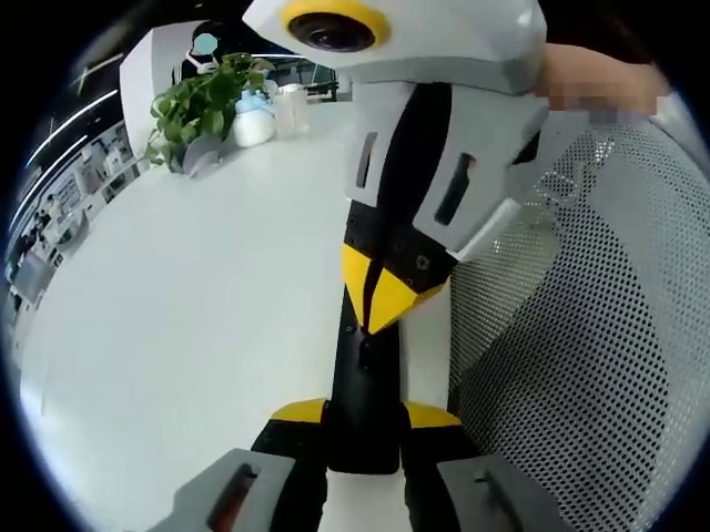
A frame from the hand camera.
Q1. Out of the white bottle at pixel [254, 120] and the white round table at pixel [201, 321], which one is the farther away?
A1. The white bottle.

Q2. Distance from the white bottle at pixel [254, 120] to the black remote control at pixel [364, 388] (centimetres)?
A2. 58.4 centimeters.

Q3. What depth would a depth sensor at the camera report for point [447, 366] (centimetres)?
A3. 14.2 centimeters.

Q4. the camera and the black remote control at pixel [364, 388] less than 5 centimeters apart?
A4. No.

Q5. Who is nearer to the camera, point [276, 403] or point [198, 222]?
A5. Point [276, 403].

